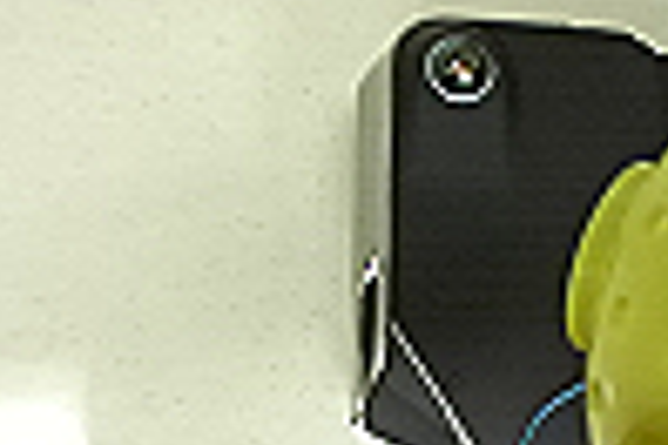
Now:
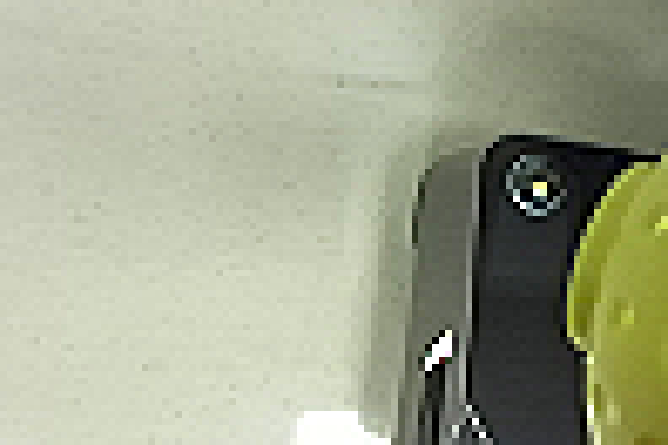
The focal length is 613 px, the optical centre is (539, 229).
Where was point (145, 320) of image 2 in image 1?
[98, 287]
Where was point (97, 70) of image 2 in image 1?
[16, 31]
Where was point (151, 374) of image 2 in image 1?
[111, 343]
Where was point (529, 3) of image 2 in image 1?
out of view
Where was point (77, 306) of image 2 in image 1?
[25, 280]
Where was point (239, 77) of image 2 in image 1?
[168, 21]
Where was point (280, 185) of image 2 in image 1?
[224, 132]
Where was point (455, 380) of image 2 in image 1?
[382, 299]
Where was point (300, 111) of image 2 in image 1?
[237, 51]
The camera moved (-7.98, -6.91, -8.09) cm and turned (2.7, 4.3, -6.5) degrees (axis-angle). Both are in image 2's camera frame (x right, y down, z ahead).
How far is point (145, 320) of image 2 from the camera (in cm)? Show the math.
Same point in image 1: (98, 287)
Lens distortion: small
With the camera's turn undone = (98, 287) rotated by (-2.7, -4.3, 6.5) degrees = (16, 264)
Shift in x = 16 - 145 = -129 px
Pixels from centre = 16 - 539 = -523 px
Depth = (focal length * move right - pixels from centre * move ahead) / shift = (613 * (-7.98) - (-523) * (-8.09)) / (-129) = (-4891.74 - 4231.07) / (-129) = -9122.81 / (-129) = 70.7 cm
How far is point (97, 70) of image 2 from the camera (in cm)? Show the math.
Same point in image 1: (16, 31)
Lens distortion: small
With the camera's turn undone = (16, 31) rotated by (-2.7, -4.3, 6.5) degrees = (-33, -13)
Shift in x = -33 - 97 = -130 px
Pixels from centre = -33 - 539 = -572 px
Depth = (focal length * move right - pixels from centre * move ahead) / shift = (613 * (-7.98) - (-572) * (-8.09)) / (-130) = (-4891.74 - 4627.48) / (-130) = -9519.22 / (-130) = 73.2 cm
